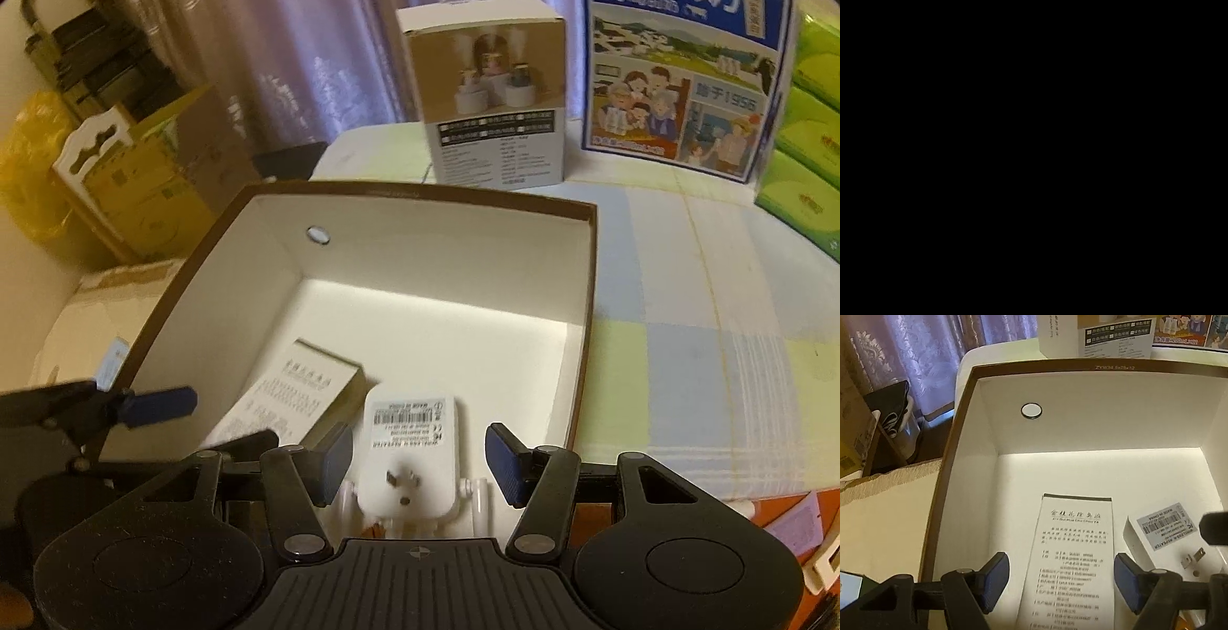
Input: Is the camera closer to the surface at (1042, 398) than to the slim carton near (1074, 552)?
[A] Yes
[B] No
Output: [B] No
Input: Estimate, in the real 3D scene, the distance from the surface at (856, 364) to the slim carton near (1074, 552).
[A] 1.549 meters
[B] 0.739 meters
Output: [A] 1.549 meters
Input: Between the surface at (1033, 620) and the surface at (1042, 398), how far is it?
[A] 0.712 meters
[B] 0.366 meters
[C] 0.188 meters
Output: [C] 0.188 meters
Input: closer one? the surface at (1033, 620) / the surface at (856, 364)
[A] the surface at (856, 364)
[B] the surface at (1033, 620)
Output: [B] the surface at (1033, 620)
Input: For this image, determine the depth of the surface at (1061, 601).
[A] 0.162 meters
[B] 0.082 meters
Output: [A] 0.162 meters
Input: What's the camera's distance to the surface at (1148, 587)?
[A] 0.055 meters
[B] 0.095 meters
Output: [B] 0.095 meters
